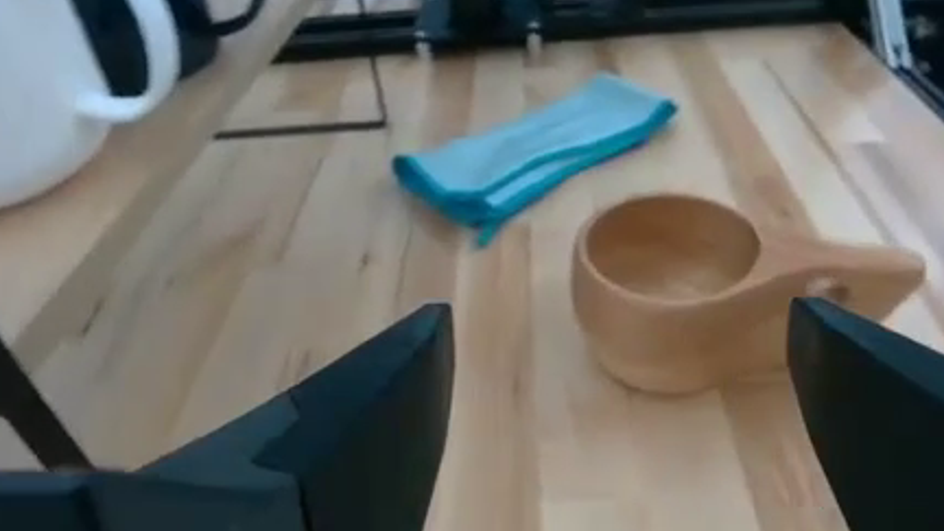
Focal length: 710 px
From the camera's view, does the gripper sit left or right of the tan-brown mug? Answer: left
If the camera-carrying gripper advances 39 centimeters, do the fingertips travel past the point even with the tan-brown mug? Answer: yes
